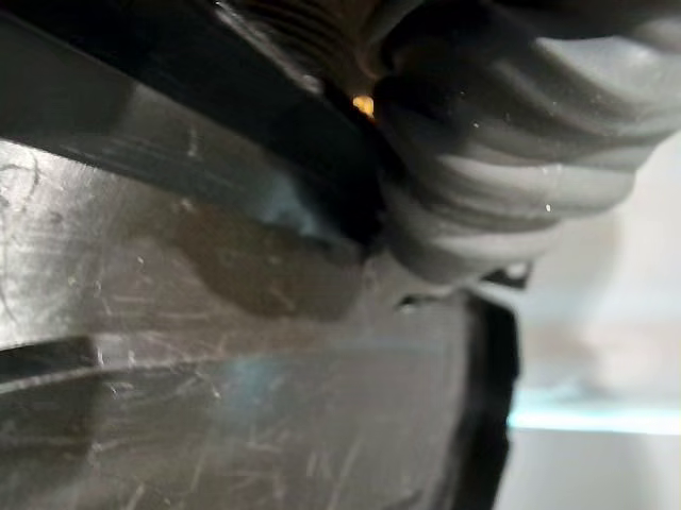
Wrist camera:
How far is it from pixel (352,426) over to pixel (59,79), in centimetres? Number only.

14.2

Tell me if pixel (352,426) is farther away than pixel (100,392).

Yes

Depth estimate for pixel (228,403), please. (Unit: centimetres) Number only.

9.5

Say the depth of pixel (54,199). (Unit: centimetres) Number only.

6.6

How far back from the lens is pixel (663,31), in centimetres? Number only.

6.2

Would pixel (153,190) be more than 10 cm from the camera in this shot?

No

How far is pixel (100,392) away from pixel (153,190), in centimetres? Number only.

4.8

